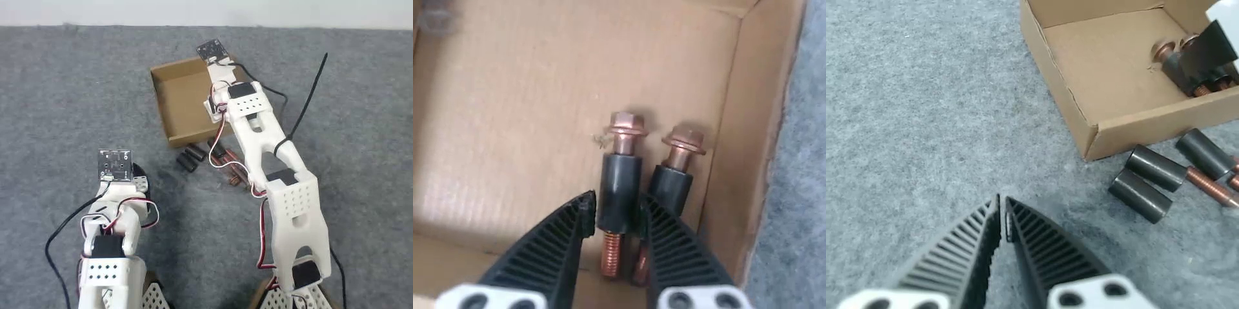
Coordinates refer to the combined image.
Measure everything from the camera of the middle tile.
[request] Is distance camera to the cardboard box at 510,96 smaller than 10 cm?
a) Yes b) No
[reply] b) No
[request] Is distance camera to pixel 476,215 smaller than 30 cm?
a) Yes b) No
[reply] a) Yes
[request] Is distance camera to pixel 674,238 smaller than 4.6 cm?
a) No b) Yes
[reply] a) No
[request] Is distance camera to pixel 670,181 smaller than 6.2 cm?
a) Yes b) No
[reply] b) No
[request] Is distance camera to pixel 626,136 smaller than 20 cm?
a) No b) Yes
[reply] b) Yes
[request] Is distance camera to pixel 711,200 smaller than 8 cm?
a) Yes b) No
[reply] b) No
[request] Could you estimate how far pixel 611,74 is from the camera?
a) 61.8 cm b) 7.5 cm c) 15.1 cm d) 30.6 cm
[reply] c) 15.1 cm
